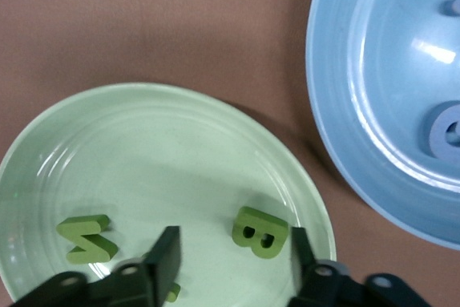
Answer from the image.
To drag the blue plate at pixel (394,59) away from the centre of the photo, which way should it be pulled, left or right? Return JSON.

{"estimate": "right"}

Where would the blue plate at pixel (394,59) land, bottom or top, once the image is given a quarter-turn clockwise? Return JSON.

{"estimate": "bottom"}

